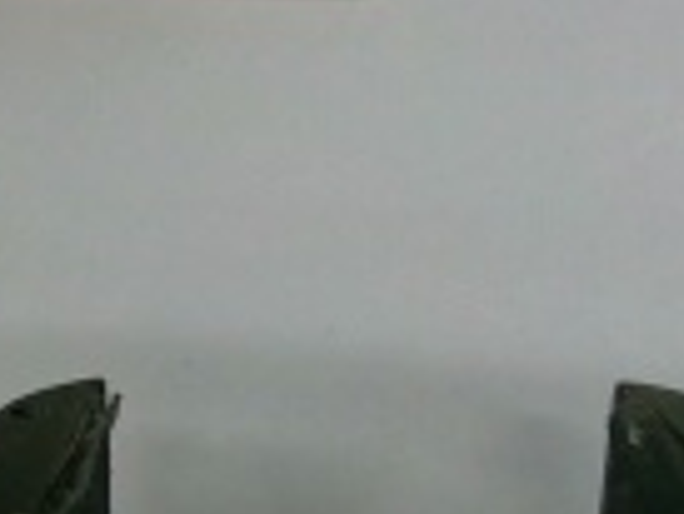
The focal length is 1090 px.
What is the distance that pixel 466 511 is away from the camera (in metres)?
0.122

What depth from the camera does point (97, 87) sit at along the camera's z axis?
0.550 feet

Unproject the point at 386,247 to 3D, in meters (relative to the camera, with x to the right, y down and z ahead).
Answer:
(0.006, -0.001, 0.145)

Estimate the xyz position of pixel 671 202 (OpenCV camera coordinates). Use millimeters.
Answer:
(42, -7, 146)

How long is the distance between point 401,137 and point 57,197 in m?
0.050

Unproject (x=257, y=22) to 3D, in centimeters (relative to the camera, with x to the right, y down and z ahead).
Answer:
(-1.4, -3.6, 17.3)

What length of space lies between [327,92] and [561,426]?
0.063 meters

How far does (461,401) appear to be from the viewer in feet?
0.429

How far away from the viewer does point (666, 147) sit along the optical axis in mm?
152

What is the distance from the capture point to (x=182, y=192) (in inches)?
6.05

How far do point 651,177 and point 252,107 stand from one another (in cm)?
5.7

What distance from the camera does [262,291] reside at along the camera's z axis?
0.143 meters

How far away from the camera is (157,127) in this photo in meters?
0.161

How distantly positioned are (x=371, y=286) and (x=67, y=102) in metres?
0.059

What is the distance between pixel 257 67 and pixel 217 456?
0.065 meters

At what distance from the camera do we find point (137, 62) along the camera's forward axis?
0.559 ft

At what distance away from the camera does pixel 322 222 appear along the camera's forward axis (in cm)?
14.9

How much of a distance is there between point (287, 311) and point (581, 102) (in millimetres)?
52
